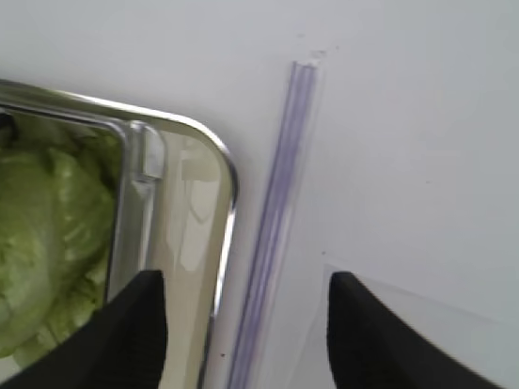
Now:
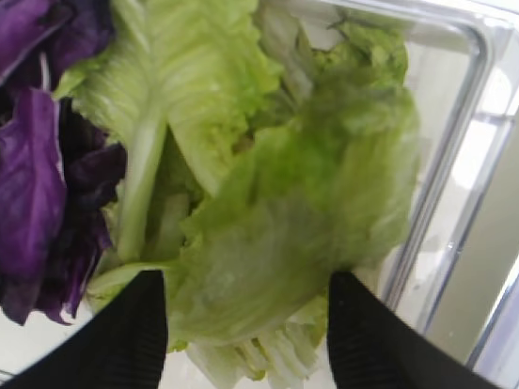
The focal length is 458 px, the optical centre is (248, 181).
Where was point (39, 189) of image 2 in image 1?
out of view
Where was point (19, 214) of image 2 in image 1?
out of view
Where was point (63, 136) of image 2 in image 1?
out of view
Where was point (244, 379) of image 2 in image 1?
hidden
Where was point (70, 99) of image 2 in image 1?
out of view
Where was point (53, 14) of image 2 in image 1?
out of view
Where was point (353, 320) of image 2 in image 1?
on the gripper
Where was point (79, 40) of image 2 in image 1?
out of view
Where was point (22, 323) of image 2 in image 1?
out of view
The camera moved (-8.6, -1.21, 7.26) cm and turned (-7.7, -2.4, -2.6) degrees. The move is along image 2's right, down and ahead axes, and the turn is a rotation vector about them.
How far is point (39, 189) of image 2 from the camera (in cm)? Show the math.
In image 1: out of view, so can't triangulate
Estimated depth ≈ 13.9 cm
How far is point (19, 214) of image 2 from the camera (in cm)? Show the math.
In image 1: out of view, so can't triangulate
Estimated depth ≈ 14.2 cm
